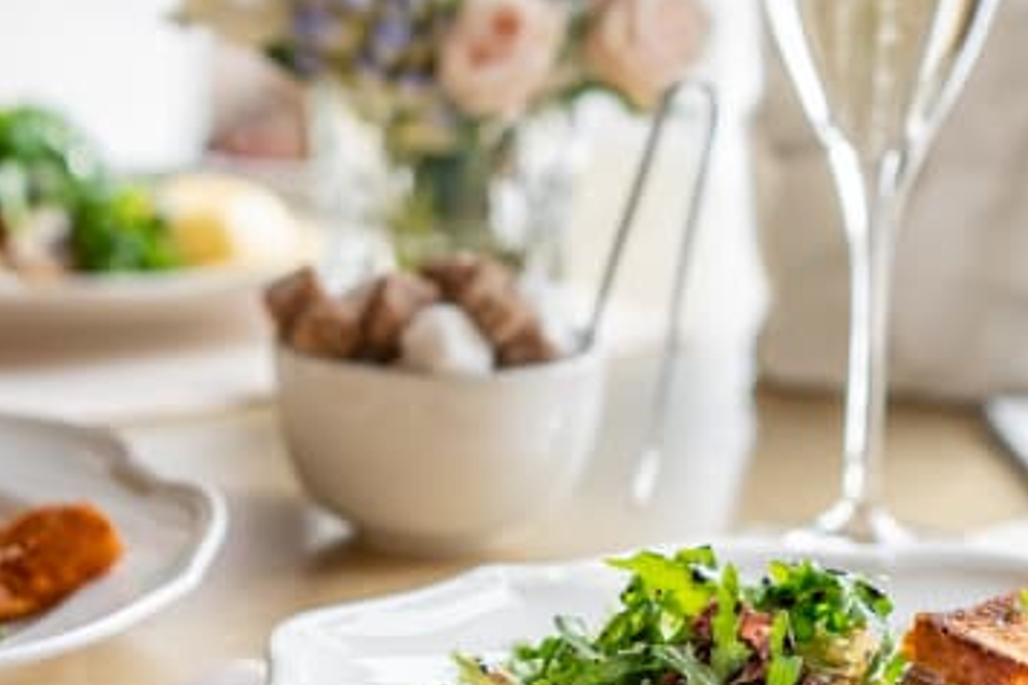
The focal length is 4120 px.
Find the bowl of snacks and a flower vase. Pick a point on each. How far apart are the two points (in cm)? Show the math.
Bowl of snacks: at (431, 403), depth ≈ 108.8 cm
Flower vase: at (440, 189), depth ≈ 127.8 cm
Gap across the image ≈ 6.3 cm
Depth gap = 127.8 - 108.8 = 19.0 cm
Distance = sqrt(gap across the image^2 + depth gap^2) = sqrt(6.3^2 + 19.0^2) = 20.0 cm
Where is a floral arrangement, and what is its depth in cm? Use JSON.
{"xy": [449, 15], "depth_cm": 123.7}
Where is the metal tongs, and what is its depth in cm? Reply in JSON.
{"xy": [680, 273], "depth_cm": 119.8}
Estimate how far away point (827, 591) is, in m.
0.907
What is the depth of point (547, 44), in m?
1.223
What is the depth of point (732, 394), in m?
1.293
